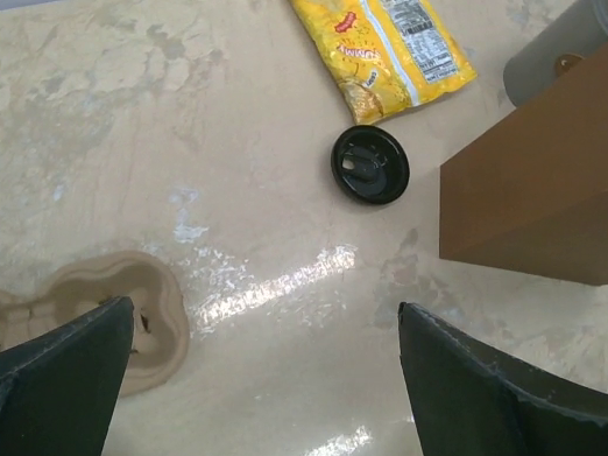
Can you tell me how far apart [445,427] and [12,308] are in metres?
0.324

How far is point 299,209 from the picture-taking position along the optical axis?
1.549 feet

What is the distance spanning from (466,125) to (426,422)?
0.504 metres

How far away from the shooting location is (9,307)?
12.48 inches

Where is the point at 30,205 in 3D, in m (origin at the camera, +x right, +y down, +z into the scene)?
(-0.250, -0.020, 0.404)

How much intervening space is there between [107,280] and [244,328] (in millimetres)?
135

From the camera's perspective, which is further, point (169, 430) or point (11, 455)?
point (169, 430)

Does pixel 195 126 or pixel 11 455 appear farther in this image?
pixel 195 126

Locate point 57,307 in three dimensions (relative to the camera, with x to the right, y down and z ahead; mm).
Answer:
(-185, 60, 332)

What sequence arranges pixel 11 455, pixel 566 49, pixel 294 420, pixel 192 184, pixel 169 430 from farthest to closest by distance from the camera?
pixel 566 49 → pixel 192 184 → pixel 294 420 → pixel 169 430 → pixel 11 455

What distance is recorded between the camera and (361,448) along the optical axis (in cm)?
42.2

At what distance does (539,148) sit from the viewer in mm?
376

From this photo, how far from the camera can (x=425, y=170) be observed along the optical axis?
52.6 cm

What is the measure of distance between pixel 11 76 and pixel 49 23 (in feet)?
0.234

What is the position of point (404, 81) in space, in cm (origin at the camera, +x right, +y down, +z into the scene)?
(11.5, -16.7, 52.3)

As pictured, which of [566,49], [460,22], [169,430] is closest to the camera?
[169,430]

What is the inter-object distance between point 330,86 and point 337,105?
24 millimetres

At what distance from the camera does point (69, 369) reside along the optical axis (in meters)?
0.100

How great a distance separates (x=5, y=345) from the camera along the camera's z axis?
31.0 cm

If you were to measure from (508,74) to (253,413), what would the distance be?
512 mm

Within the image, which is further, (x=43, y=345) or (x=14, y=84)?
(x=14, y=84)

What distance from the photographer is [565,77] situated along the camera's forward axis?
1.182 feet

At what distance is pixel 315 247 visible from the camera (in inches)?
18.30
